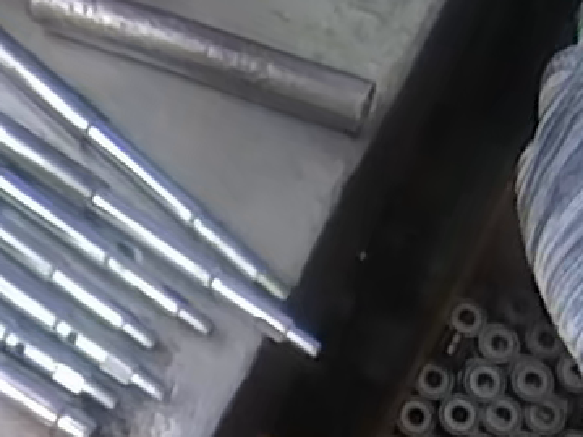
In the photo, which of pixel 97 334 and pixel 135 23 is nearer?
pixel 97 334

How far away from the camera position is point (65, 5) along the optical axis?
0.410 meters

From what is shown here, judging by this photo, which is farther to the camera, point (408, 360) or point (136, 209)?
point (408, 360)

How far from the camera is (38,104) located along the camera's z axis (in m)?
0.398

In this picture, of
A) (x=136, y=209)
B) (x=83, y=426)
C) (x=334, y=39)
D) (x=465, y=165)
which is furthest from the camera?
(x=465, y=165)

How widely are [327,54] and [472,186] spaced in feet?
1.204

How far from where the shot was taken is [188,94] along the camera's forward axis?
1.349ft

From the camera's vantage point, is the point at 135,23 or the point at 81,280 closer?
the point at 81,280

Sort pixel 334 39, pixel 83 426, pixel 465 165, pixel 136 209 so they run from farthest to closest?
1. pixel 465 165
2. pixel 334 39
3. pixel 136 209
4. pixel 83 426

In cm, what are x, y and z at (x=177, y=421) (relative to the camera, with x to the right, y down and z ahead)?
(-4.0, 7.0, 35.4)

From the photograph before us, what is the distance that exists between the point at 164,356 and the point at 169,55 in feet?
0.398

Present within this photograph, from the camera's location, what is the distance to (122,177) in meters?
0.388

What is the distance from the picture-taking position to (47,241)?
14.68 inches

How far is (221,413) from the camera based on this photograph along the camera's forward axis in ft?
1.170

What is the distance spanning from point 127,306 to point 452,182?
0.444 m

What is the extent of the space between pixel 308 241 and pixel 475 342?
0.424 meters

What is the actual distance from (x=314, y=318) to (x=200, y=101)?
41.0cm

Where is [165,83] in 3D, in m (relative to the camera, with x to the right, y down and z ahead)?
(-0.050, -0.054, 0.414)

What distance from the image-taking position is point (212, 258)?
14.61 inches

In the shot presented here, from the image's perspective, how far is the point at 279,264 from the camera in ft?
1.258

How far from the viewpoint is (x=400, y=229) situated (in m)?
0.786

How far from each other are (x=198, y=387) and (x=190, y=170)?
88 millimetres

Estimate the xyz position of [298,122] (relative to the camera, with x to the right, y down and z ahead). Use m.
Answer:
(0.003, -0.038, 0.405)
